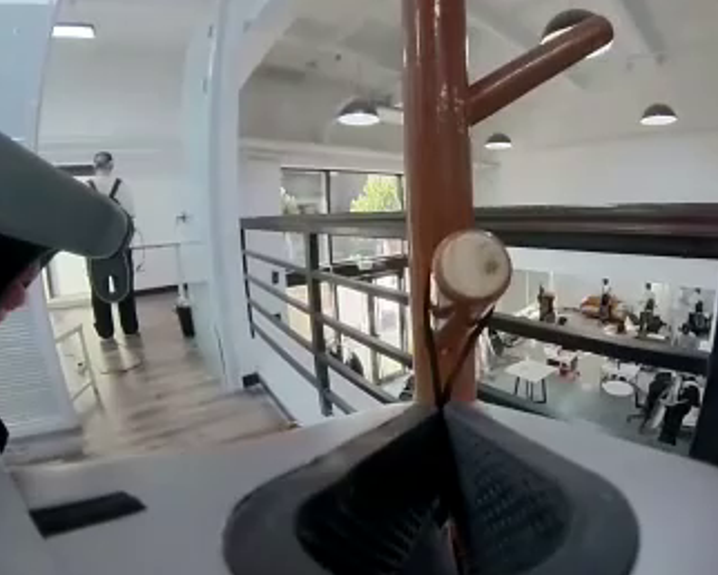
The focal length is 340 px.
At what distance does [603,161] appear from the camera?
4.48m

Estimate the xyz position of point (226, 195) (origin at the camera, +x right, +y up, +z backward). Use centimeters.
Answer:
(-77.8, 51.0, -191.2)

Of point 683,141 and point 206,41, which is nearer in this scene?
point 206,41

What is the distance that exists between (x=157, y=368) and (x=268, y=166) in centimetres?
360.8

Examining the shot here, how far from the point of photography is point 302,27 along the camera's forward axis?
3559 millimetres

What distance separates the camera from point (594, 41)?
11.0 cm

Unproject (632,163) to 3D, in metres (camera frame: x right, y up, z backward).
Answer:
(4.406, 1.964, -4.097)

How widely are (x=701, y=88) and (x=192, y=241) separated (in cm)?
663.4

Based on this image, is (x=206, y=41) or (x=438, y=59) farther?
(x=206, y=41)

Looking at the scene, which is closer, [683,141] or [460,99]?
[460,99]

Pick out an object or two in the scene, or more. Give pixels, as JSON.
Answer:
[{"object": "thin black strap", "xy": [444, 351]}]

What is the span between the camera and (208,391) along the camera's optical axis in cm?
213.9

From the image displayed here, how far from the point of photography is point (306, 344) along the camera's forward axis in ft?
5.43

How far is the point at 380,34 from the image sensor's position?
3.68m

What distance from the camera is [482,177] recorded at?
6690mm

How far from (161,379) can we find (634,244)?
270.9 cm

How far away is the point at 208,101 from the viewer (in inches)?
68.95

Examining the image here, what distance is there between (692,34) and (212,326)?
6570 millimetres
